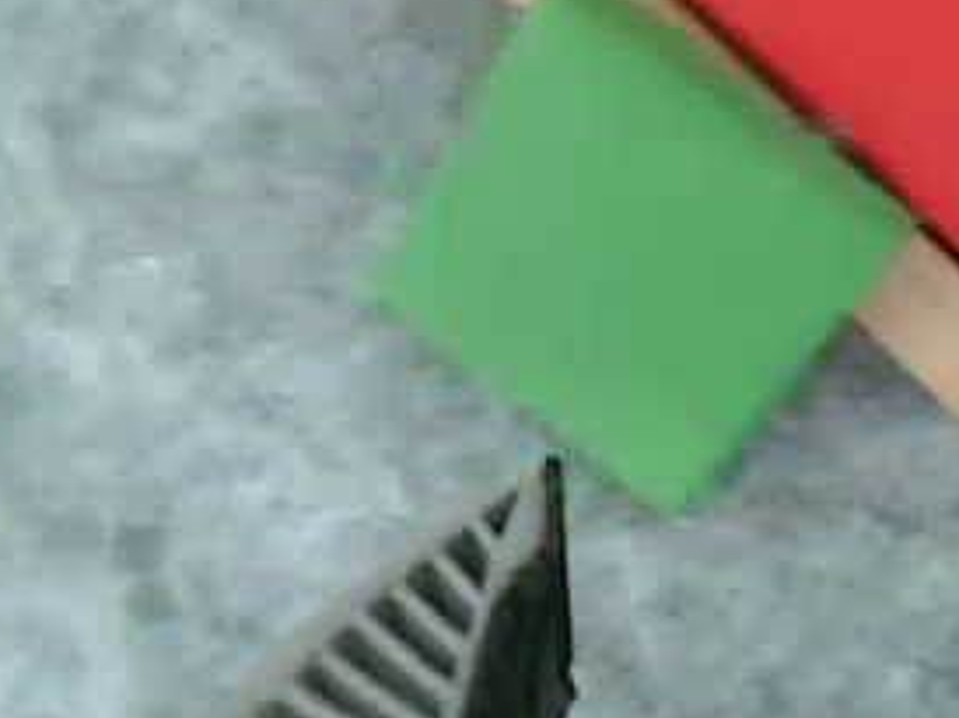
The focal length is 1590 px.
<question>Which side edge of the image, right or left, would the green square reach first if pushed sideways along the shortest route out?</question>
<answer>right</answer>
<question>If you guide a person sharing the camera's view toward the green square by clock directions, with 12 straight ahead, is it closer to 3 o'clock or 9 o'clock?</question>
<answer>3 o'clock</answer>
